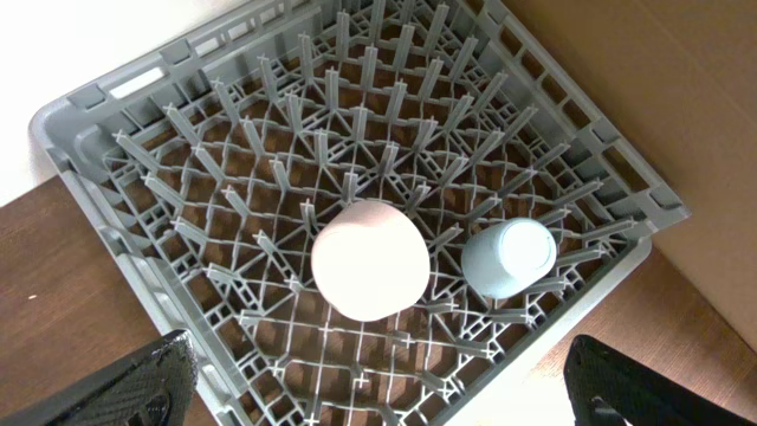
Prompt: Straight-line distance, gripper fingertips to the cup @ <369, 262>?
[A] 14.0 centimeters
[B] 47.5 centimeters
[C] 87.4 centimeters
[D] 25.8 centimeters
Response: [D] 25.8 centimeters

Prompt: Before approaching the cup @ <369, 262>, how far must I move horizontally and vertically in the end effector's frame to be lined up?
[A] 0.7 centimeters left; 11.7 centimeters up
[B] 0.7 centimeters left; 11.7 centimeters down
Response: [B] 0.7 centimeters left; 11.7 centimeters down

